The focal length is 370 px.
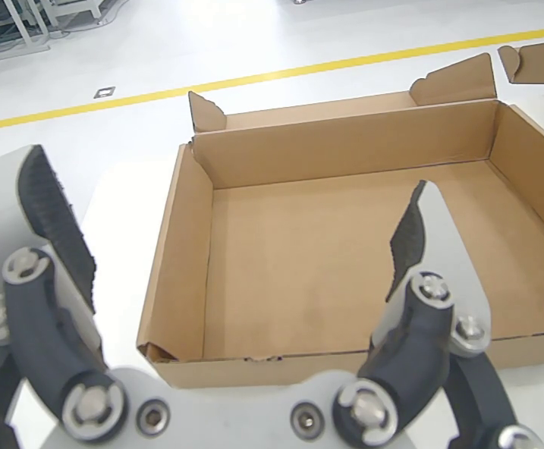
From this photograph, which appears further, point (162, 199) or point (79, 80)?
point (79, 80)

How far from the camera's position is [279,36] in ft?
7.526

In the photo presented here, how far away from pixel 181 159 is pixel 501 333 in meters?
0.285

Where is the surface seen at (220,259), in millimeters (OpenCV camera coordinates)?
(-47, 32, 339)

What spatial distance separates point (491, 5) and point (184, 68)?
2.038 m

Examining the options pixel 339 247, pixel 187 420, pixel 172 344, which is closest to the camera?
pixel 187 420

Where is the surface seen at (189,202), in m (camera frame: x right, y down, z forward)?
(-0.075, -0.020, 0.327)

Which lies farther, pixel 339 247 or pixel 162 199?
pixel 162 199

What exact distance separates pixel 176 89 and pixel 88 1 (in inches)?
72.49

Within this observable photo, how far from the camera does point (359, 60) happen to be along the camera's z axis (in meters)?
1.983

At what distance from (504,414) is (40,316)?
93 mm

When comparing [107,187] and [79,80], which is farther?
[79,80]

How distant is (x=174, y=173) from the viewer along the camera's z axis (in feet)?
1.057

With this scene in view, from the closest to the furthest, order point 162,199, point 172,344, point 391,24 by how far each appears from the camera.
point 172,344
point 162,199
point 391,24

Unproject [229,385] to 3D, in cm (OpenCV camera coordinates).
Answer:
(-2.8, 10.5, 25.3)

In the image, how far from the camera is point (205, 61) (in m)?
2.205

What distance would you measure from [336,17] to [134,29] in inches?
65.28

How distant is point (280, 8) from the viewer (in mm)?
2609

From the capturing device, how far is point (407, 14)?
2.292 m

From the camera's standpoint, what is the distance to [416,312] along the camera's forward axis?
88 mm

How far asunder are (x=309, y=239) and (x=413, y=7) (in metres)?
2.669

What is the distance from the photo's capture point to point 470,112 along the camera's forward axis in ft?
1.181

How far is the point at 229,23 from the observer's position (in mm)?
2546
